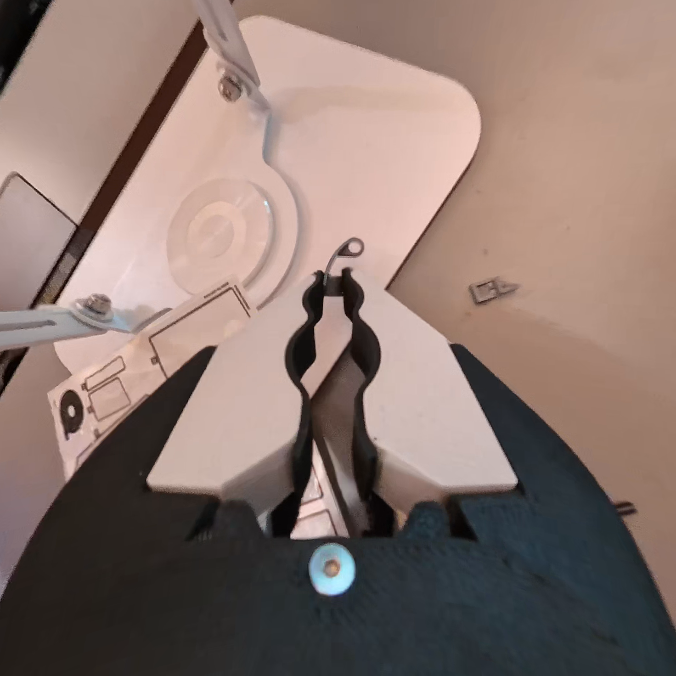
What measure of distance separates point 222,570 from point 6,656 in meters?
0.03

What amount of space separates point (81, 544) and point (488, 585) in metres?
0.06

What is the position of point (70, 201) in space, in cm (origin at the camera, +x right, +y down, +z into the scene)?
(-17.7, -9.2, 23.6)

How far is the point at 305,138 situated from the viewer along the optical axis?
6.91 inches

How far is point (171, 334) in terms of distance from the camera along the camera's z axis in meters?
0.19

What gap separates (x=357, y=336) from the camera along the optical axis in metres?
0.11

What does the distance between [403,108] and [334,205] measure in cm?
5.3

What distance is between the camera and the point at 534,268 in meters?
0.14

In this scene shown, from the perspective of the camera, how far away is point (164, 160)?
0.20 m

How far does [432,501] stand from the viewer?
6.3 centimetres

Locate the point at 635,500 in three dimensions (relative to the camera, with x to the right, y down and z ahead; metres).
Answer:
(0.096, 0.052, 0.125)

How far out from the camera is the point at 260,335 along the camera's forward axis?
9.8 centimetres

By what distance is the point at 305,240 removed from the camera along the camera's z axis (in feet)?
0.56

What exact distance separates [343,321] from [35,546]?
12.1 centimetres

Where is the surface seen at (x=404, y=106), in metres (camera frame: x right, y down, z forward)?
(0.030, -0.105, 0.160)

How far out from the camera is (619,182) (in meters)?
0.13

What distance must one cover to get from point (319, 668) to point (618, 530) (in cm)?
4.8
